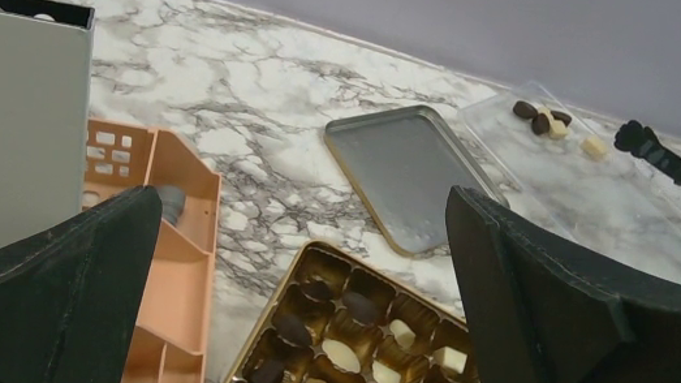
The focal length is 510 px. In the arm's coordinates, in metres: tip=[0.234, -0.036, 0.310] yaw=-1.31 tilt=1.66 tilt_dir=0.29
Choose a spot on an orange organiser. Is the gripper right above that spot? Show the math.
Orange organiser: pixel (164, 298)
Where the gripper would land: below the picture
Error right in the picture ≈ -0.030 m
Error up in the picture ≈ 0.098 m
Picture right, in the arm's axes = (cos(yaw), sin(yaw)) = (cos(-1.31), sin(-1.31)) = (0.258, -0.966)
Picture up, in the arm's axes = (-sin(yaw), cos(yaw)) = (0.966, 0.258)
Move = error right × picture right + error up × picture up = -0.030 × (0.258, -0.966) + 0.098 × (0.966, 0.258) = (0.087, 0.054) m
New position = tip + move = (0.234, -0.036) + (0.087, 0.054) = (0.321, 0.018) m
Distance to move = √(0.087² + 0.054²) = 0.102 m
Lined up (within 0.02 m)? 0.102 ≥ 0.02, so no
